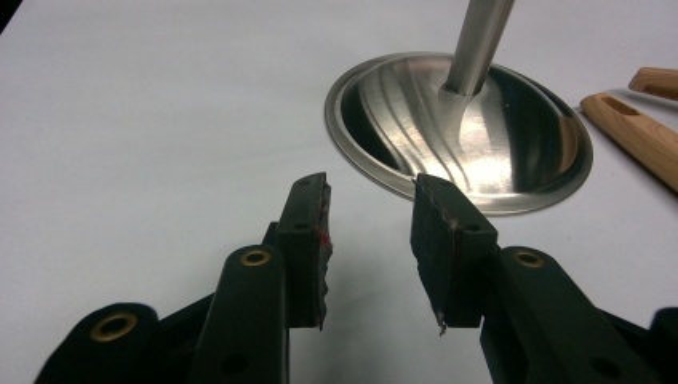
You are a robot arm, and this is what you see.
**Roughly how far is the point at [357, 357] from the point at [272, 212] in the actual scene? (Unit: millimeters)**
about 69 millimeters

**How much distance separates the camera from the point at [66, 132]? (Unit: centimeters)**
about 18.3 centimeters

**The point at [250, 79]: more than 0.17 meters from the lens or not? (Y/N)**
Y

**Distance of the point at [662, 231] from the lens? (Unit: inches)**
about 6.0 inches

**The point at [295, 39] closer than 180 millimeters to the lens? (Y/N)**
N

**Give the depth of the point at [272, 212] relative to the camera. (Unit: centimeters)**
about 15.2 centimeters

